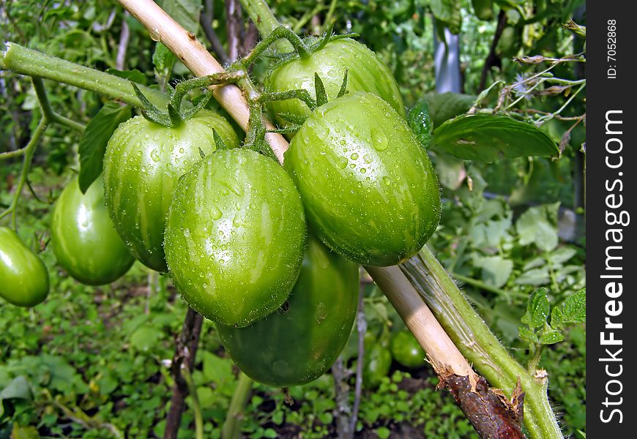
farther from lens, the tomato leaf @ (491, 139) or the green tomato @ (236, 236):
The tomato leaf.
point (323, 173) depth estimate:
13.2 in.
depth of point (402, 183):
13.1 in.
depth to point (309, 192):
13.4 in.
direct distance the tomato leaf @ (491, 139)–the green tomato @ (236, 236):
5.4 in.
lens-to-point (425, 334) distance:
13.9 in.
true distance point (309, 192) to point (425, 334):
3.0 in.
